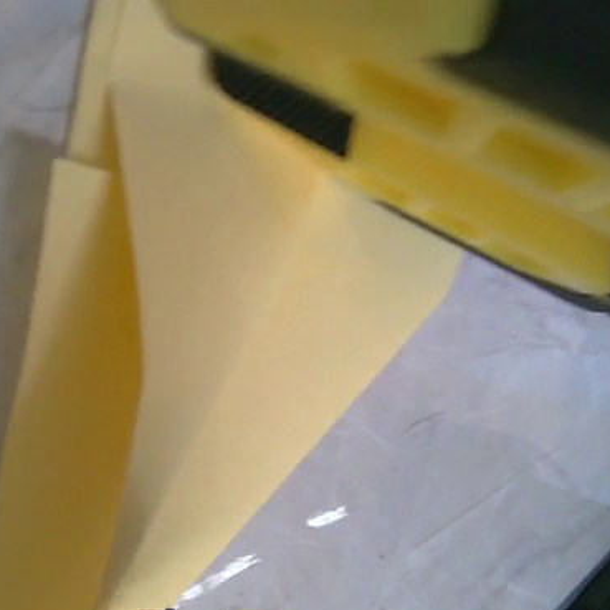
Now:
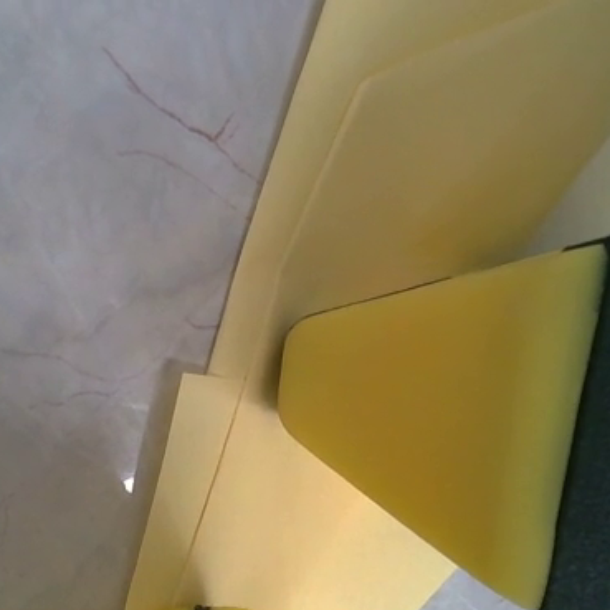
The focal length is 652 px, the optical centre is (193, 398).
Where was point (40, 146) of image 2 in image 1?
out of view
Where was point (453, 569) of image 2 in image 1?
[354, 397]
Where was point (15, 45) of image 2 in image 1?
out of view
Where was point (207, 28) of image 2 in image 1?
out of view
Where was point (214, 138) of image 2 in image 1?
out of view
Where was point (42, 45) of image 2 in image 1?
out of view
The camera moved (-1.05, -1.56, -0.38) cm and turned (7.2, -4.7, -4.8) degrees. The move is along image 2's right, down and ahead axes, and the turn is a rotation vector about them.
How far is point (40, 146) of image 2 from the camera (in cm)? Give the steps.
In image 1: out of view, so can't triangulate
Estimated depth ≈ 6.5 cm
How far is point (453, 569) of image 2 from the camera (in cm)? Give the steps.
In image 1: (354, 397)
Lens distortion: small
Corrected for the turn = (354, 397) rotated by (-7.2, 4.7, 4.8) degrees = (410, 497)
Disparity in y = 497 - 569 = -72 px
Pixels from centre = 497 - 398 = 99 px
Depth = (focal length × move down - pixels from centre × move ahead) / disparity = (652 × (-1.56) - 99 × (-0.38)) / (-72) = (-1017.12 - (-37.62)) / (-72) = -979.5 / (-72) = 13.6 cm
